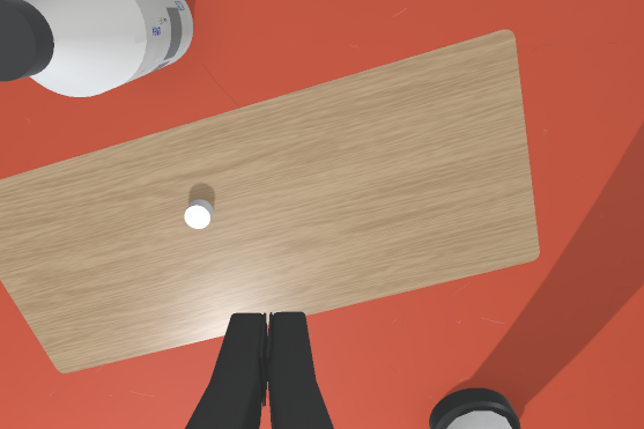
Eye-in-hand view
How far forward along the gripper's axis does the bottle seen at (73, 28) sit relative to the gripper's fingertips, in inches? 3.5 inches
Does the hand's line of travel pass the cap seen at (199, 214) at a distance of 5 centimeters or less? no
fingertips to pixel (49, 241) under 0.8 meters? yes
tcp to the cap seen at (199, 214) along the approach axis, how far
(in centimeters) 23.3 centimeters
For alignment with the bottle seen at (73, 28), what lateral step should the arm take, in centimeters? left by 8.5 centimeters
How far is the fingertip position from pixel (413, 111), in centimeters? 26.6 centimeters
